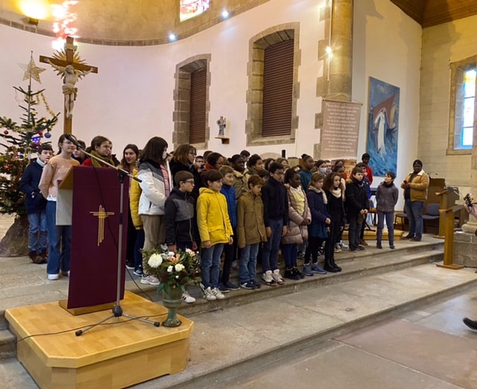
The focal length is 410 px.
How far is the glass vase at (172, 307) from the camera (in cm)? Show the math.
Opposite edges: (172, 287), (171, 327)
True size: about 27.8 cm
Apparent size = sqrt((172 - 171)^2 + (327 - 287)^2) = 40 px
Distance = focal length * true size / apparent size = 410 * 27.8 / 40 = 284.9 cm
